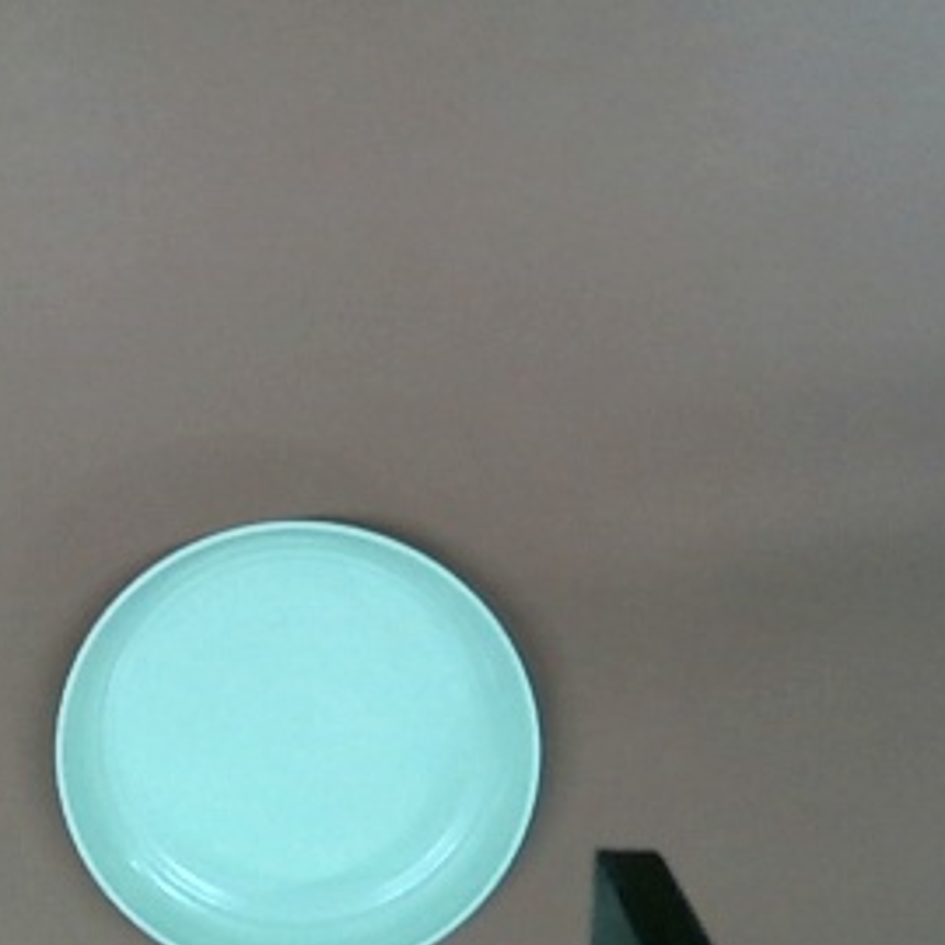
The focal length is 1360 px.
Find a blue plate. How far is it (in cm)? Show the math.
Position in the image: (299, 750)
Endpoints: (57, 752), (537, 752)
Size in the image = 537 - 57 = 480 px
Actual size ≈ 19.6 cm
Depth = focal length × actual size / size in the image = 1360 × 19.6 / 480 = 55.5 cm
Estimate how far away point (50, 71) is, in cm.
54.3
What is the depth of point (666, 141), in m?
0.54
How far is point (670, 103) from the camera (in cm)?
54.2
